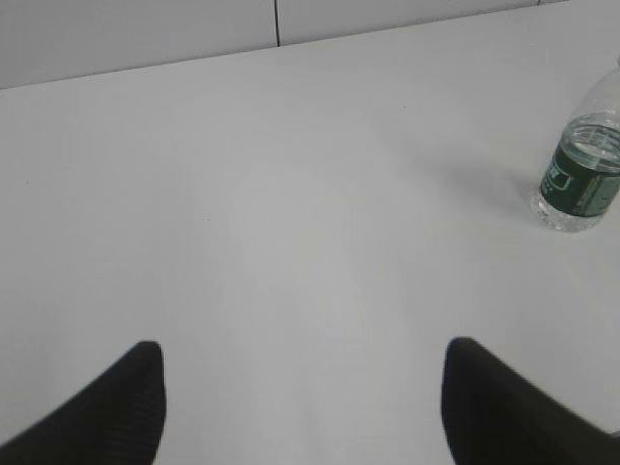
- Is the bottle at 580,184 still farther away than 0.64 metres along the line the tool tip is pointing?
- no
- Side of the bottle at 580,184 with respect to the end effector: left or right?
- Right, judging by the image.
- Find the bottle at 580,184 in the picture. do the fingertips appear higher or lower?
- The fingertips are lower in the picture.
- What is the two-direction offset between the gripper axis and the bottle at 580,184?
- You'd move 0.220 metres right and 0.032 metres down.
